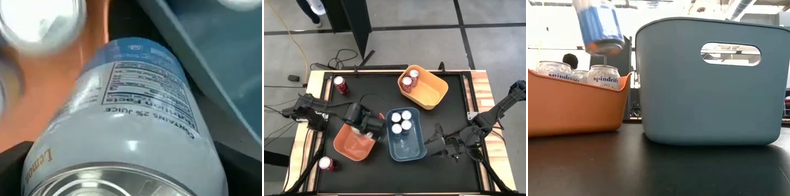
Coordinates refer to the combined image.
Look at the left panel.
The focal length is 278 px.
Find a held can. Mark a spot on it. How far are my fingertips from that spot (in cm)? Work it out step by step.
Where the fingertips would meet: pixel (117, 155), depth ≈ 11.0 cm
Held can: pixel (127, 147), depth ≈ 7.0 cm
Ahead = object depth - fingertip depth = 7.0 - 11.0 = -4.0 cm
Right of the fingertips ≈ -0.1 cm
Down from the fingertips ≈ -0.9 cm
Distance = √(ahead² + right² + down²) = √((-4.0)² + (-0.1)² + (-0.9)²) = 4.1 cm
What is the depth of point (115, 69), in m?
0.108
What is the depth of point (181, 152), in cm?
7.3
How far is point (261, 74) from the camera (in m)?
0.325
